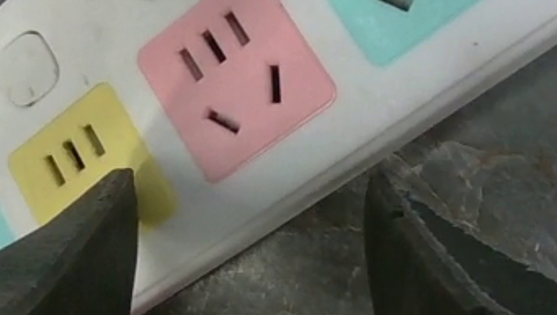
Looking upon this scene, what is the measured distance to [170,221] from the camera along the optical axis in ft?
0.49

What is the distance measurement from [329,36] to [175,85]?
1.34 inches

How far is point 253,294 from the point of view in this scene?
0.584 ft

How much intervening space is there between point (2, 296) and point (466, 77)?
0.274 feet

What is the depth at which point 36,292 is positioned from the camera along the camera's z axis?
3.31 inches

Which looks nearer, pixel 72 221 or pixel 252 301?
pixel 72 221

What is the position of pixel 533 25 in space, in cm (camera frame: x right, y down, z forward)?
(4.3, -2.3, 12.0)

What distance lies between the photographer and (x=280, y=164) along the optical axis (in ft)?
0.45

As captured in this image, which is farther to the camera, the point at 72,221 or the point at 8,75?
the point at 8,75

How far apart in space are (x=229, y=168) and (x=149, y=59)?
0.03 m

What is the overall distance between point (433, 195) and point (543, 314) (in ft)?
0.28

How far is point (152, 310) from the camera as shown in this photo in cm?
18.8

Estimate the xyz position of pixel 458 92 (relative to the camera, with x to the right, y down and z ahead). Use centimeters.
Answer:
(3.2, -1.2, 12.6)

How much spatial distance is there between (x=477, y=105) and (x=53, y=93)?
0.09 meters

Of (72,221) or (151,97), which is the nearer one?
(72,221)

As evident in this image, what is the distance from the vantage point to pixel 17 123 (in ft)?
0.53

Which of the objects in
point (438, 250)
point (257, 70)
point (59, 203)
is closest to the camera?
point (438, 250)

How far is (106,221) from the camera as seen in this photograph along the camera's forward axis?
0.11m

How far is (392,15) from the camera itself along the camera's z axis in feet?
0.41

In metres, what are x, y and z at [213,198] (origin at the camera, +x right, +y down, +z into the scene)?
(-0.013, 0.008, 0.144)

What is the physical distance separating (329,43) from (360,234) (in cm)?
5.4

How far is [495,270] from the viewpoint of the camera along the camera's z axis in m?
0.09

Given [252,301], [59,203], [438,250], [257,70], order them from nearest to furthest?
[438,250] < [257,70] < [59,203] < [252,301]
